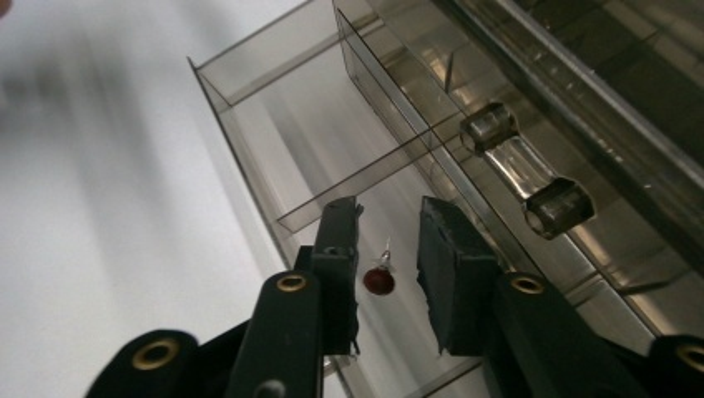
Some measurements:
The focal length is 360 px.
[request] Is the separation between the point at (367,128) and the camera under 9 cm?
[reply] No
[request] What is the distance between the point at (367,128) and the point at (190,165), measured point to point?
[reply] 10.4 cm
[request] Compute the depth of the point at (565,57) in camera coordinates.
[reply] 7.3 cm
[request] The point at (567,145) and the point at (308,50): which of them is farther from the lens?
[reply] The point at (308,50)
